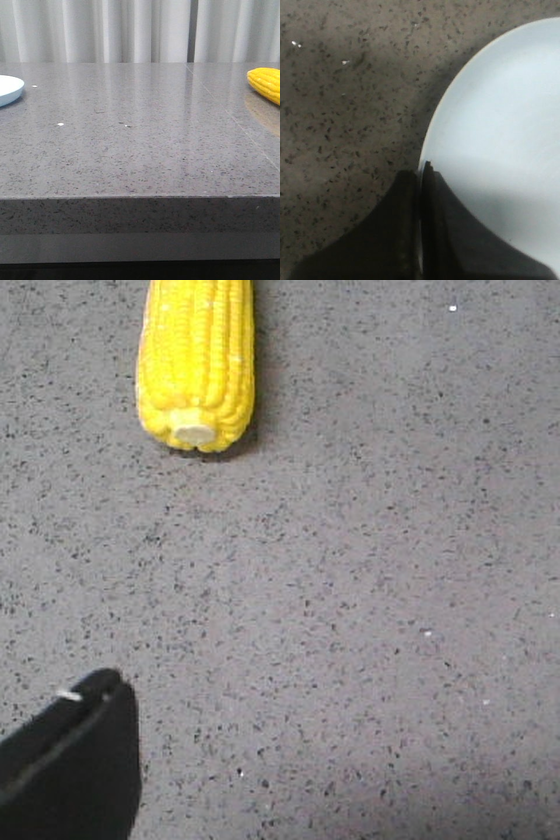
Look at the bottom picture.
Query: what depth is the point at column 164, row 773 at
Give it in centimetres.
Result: 26.4 centimetres
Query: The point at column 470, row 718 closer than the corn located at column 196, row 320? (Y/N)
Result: Y
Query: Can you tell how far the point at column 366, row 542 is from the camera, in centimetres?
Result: 31.0 centimetres
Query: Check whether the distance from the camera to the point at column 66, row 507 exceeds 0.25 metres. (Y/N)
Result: Y
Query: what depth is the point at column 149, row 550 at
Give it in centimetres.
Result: 31.0 centimetres
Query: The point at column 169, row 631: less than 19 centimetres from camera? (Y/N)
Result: N
